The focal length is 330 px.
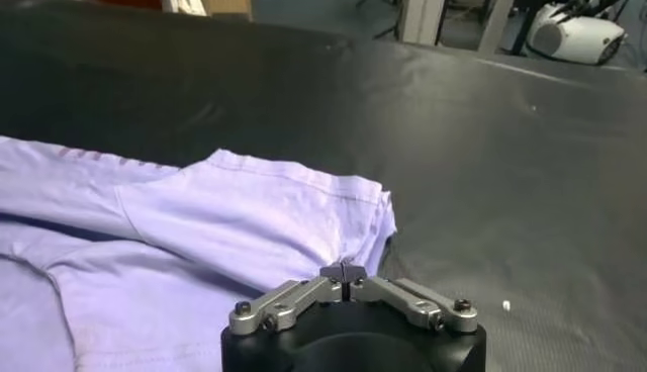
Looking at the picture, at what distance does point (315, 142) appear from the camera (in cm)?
33.9

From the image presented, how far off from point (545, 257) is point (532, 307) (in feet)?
0.159

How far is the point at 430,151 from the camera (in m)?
0.334

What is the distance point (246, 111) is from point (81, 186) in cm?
17.6

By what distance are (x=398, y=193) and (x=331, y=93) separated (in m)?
0.173

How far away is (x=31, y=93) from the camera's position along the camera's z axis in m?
0.386

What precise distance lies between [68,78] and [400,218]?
43.9 cm

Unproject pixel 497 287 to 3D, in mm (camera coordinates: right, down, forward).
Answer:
(122, 68, 234)

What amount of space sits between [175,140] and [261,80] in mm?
142

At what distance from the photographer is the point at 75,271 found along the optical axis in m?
0.239

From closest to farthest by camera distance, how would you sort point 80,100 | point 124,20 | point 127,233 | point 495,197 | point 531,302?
point 531,302 → point 127,233 → point 495,197 → point 80,100 → point 124,20

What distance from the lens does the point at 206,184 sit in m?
0.267

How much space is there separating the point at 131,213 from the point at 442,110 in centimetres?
33.2

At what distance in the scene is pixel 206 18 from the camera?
1.811 feet

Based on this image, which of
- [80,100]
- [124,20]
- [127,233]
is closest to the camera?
[127,233]

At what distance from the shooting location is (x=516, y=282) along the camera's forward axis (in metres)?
0.237

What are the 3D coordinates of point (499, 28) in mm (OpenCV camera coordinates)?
(654, -612, 1237)

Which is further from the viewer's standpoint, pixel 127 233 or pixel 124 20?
pixel 124 20

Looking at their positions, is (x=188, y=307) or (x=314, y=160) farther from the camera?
(x=314, y=160)

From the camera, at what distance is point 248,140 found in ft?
1.112

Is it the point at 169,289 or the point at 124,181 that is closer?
the point at 169,289

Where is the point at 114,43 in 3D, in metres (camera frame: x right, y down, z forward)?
(-0.309, -0.216, 0.482)

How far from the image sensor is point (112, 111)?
0.365 metres
